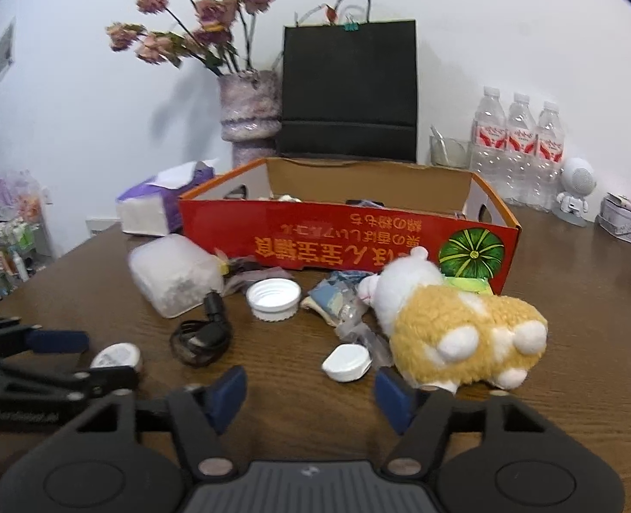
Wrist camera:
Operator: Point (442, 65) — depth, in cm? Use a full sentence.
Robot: The distance from the camera to point (442, 65) is 53.1 centimeters.
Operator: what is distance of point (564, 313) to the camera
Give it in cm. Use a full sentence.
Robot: Along the camera's viewing axis, point (564, 313) is 23.9 centimeters out.
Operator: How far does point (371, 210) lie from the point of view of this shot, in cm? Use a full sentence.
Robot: Relative to the camera, point (371, 210) sits at a depth of 26.2 centimeters.
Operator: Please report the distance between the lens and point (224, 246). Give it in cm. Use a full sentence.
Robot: Point (224, 246) appears at a camera distance of 32.3 centimeters.
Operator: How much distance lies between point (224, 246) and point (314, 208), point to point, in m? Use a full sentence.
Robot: Measured point to point, point (224, 246) and point (314, 208) are 0.109 meters apart.
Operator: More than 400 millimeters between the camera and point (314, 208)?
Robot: no
